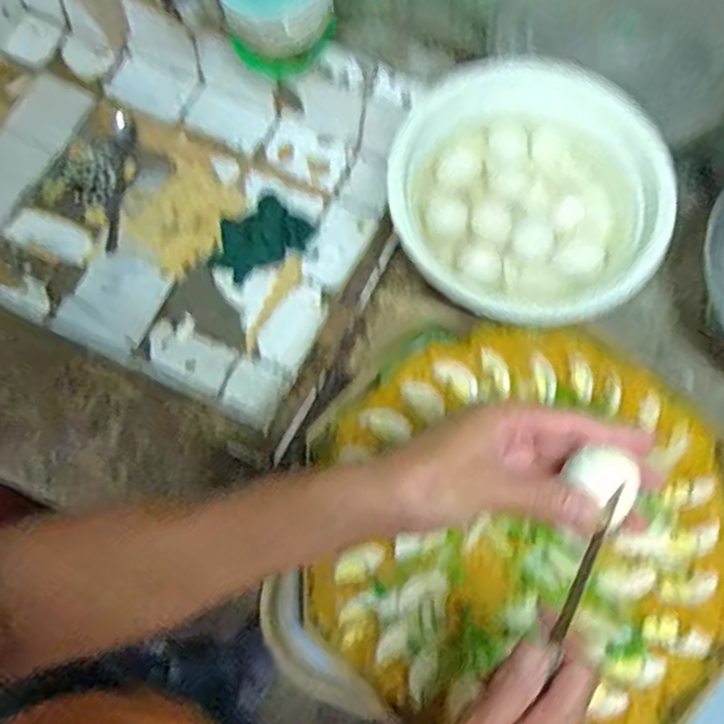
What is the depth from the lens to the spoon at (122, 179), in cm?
84.2
